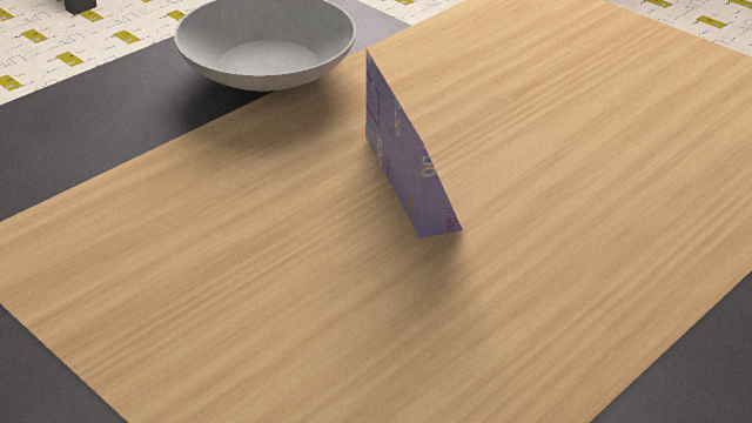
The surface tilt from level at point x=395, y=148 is 90°.
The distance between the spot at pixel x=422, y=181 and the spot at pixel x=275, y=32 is 26.8 centimeters.
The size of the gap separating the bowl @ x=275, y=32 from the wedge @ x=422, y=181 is 5.0 centimeters.
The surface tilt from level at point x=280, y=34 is 29°.
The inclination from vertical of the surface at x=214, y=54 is 61°.
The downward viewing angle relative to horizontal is 37°.
